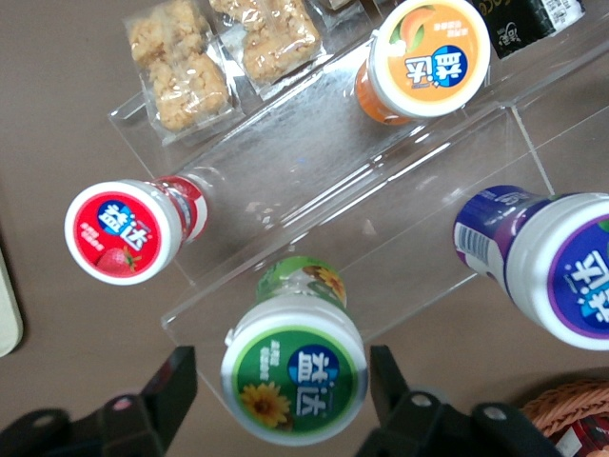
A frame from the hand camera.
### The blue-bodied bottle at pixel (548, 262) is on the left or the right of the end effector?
right

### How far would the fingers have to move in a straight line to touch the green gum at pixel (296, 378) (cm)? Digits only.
2.4

